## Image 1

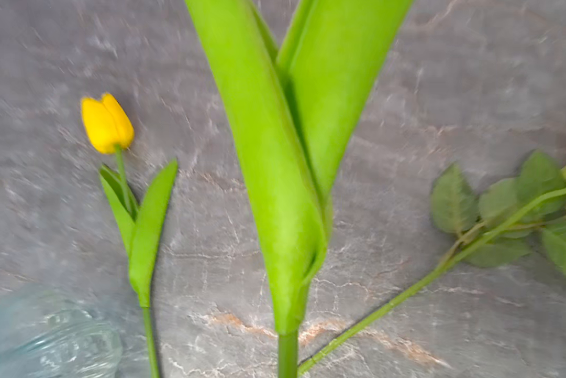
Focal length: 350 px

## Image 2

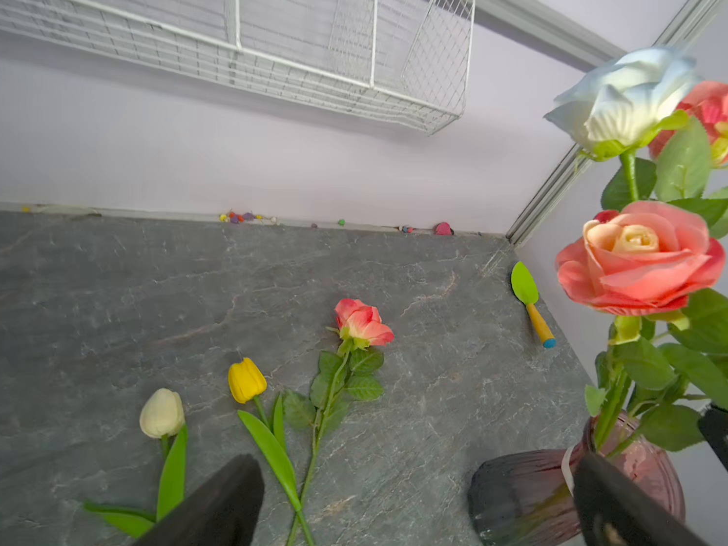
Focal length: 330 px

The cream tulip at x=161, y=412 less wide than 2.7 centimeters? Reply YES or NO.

NO

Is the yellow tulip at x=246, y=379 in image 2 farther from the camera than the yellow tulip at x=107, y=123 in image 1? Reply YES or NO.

YES

